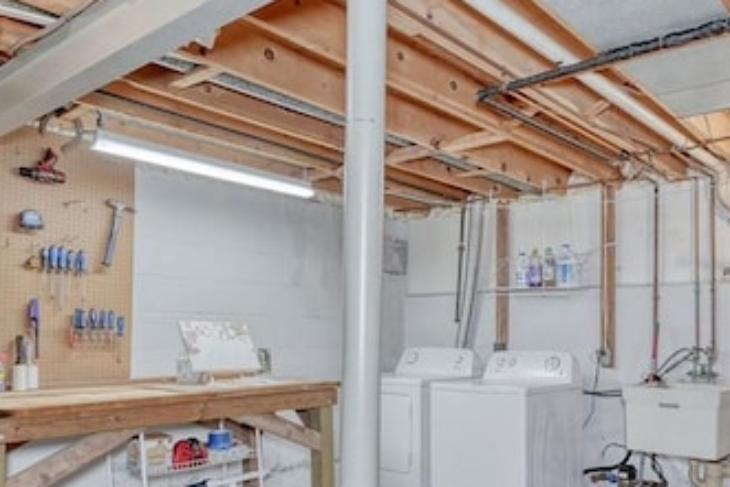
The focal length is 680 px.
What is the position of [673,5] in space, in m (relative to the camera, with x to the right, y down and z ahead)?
(1.00, -0.77, 2.15)

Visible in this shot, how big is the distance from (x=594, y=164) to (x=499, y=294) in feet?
4.29

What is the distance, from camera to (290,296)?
4841mm

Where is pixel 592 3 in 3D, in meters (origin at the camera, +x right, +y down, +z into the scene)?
(0.74, -0.77, 2.20)

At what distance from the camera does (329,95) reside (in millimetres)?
3225

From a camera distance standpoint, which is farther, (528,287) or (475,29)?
(528,287)

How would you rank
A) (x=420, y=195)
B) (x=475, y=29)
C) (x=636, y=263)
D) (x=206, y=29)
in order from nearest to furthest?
1. (x=206, y=29)
2. (x=475, y=29)
3. (x=636, y=263)
4. (x=420, y=195)

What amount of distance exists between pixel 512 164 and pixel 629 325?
131cm

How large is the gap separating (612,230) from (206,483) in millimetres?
2955

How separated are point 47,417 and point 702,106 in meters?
3.05

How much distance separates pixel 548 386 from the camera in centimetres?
393

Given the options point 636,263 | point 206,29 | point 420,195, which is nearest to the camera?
point 206,29

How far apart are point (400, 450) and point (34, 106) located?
278 centimetres

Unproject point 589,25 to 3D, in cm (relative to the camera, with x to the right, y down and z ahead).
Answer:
(78, -75, 233)

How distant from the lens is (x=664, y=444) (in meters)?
3.38

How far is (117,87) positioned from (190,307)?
1.50 m

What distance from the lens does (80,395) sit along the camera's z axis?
329 cm

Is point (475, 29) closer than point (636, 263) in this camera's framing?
Yes

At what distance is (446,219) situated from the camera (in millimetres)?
5389

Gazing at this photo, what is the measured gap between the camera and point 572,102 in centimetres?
309

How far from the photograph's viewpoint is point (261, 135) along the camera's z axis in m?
3.99

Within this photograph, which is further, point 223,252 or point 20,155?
point 223,252

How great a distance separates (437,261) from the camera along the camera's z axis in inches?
213
